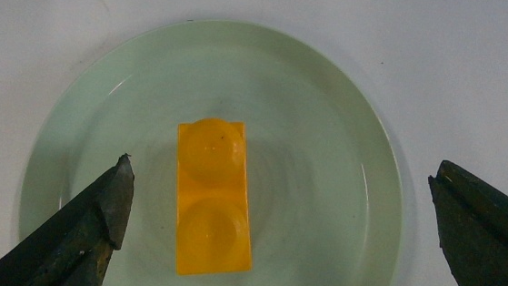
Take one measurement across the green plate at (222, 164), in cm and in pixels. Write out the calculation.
True span ≈ 17.8 cm
Edges: (29, 164), (395, 164)
Span in the image = 395 - 29 = 366 px
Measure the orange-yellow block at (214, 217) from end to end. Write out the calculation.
True span ≈ 5.6 cm
Edges: (214, 118), (214, 272)
Span in the image = 272 - 118 = 154 px
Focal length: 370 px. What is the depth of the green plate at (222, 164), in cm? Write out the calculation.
Distance from the camera = focal length * true span / span in the image = 370 * 17.8 / 366 = 18.0 cm
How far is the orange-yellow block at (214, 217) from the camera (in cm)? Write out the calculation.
Distance from the camera = focal length * true span / span in the image = 370 * 5.6 / 154 = 13.5 cm
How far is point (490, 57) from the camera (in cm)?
23.0
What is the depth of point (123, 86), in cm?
20.1
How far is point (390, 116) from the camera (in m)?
0.211
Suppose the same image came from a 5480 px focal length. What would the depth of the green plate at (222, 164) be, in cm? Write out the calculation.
Distance from the camera = focal length * true span / span in the image = 5480 * 17.8 / 366 = 266.5 cm
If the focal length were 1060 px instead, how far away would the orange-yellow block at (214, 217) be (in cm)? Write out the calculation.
Distance from the camera = focal length * true span / span in the image = 1060 * 5.6 / 154 = 38.5 cm
